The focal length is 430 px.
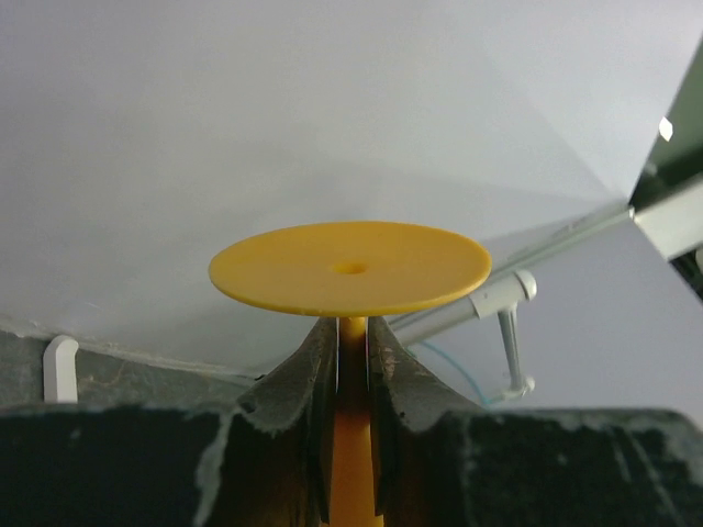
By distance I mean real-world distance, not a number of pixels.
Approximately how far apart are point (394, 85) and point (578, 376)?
0.711 m

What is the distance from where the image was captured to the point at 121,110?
14.03 inches

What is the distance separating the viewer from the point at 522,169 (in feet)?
2.161

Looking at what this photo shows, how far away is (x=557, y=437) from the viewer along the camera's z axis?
32mm

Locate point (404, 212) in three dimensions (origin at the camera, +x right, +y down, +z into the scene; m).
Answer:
(0.068, -0.075, 0.634)

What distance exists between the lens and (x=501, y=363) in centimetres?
87.5

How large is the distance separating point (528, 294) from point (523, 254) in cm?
60.2

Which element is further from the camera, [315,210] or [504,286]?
[315,210]

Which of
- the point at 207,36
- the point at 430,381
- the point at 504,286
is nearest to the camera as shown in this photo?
the point at 430,381

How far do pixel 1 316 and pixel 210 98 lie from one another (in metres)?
0.380

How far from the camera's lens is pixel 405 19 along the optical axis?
1.238ft

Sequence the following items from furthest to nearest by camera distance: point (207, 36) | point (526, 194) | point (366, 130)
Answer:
point (526, 194) → point (366, 130) → point (207, 36)

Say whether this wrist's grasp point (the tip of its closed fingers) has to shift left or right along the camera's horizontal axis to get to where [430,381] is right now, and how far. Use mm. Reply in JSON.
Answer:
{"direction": "right", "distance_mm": 17}

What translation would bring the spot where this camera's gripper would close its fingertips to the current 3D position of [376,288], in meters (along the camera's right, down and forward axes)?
(0.007, -0.013, -0.044)

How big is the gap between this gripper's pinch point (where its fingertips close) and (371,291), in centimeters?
4.8

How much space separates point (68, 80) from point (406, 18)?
28.2 cm

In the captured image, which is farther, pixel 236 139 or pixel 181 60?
pixel 236 139

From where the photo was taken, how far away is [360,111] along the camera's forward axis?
17.48 inches

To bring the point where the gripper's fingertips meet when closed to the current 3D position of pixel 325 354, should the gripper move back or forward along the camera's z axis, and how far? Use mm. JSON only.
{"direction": "back", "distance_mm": 47}

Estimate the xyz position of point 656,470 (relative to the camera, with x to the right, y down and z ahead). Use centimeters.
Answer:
(2.1, 1.5, 3.0)

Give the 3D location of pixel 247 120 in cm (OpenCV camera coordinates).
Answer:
(-10.5, -13.6, 40.6)

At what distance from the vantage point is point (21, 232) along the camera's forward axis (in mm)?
418

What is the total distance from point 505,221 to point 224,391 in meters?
0.654

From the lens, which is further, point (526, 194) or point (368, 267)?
point (526, 194)

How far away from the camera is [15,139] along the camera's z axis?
13.65 inches

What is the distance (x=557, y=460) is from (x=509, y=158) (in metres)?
0.645

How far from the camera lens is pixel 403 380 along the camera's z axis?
8.6 cm
